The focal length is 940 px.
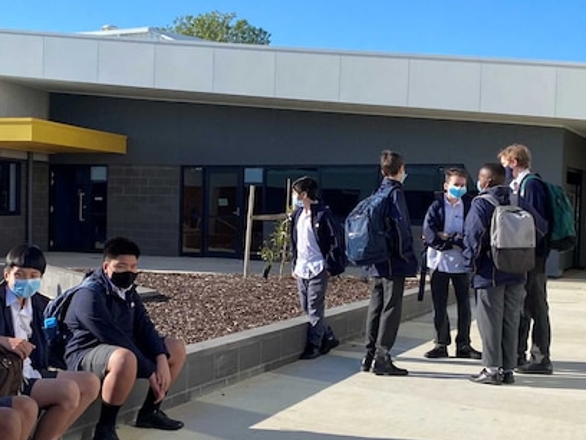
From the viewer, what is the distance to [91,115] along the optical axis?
23542 mm

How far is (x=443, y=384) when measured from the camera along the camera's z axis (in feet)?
26.7

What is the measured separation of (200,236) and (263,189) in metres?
2.11

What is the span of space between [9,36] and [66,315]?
16965 millimetres

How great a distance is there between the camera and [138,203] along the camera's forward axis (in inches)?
916

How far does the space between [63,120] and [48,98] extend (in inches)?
26.8

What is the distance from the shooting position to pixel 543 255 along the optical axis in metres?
8.70

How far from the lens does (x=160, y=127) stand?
22978 millimetres

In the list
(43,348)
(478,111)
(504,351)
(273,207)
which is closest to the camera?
(43,348)

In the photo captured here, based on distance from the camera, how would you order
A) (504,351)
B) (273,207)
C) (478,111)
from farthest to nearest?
(273,207), (478,111), (504,351)

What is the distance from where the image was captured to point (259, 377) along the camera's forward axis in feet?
26.4

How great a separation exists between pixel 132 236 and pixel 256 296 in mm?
11844

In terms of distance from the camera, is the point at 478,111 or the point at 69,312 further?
the point at 478,111

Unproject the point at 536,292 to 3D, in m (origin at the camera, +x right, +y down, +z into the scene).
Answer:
(2.13, 0.65, 8.60)

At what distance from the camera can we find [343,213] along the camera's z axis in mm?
21856

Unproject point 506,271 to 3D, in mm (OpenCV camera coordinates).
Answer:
(1739, 425, 8009)

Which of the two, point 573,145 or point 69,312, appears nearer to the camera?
point 69,312

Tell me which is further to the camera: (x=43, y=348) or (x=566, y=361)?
(x=566, y=361)

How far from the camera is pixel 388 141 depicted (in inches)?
831

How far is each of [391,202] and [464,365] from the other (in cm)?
180

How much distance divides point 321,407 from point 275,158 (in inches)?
598

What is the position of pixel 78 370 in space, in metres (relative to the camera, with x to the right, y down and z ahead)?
(-1.27, 0.89, 5.49)

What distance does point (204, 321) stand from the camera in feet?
32.7
